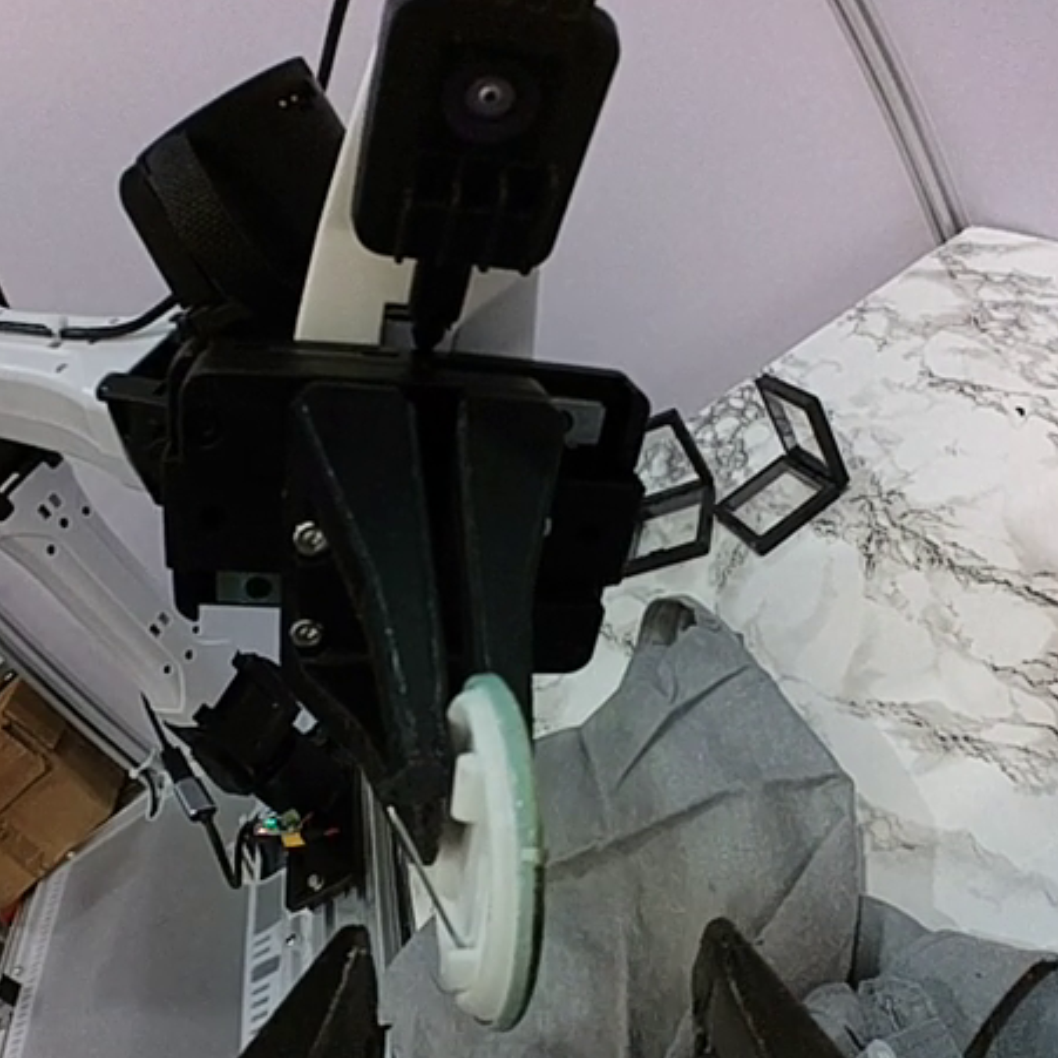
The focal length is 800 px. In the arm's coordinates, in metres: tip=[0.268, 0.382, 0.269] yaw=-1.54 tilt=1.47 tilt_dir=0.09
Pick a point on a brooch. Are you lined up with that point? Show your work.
Brooch: pixel (493, 852)
Where the gripper would land if lowered straight down: (534, 961)
Offset right in the image ≈ 0.012 m, after correcting for the viewing angle (in raw pixels, the point is left of the landing spot)
Offset up in the image ≈ -0.002 m
Image right, in the arm's axes = (cos(yaw), sin(yaw)) = (cos(-1.54), sin(-1.54)) = (0.031, -1.000)
Image up, in the arm's axes = (-sin(yaw), cos(yaw)) = (1.000, 0.031)
Move = offset right × image right + offset up × image up = 0.012 × (0.031, -1.000) + (-0.002) × (1.000, 0.031) = (-0.002, -0.012) m
New position = tip + move = (0.268, 0.382) + (-0.002, -0.012) = (0.266, 0.370) m
Distance to move = √((-0.002)² + (-0.012)²) = 0.012 m
Lined up (within 0.02 m)? 0.012 < 0.02, so yes
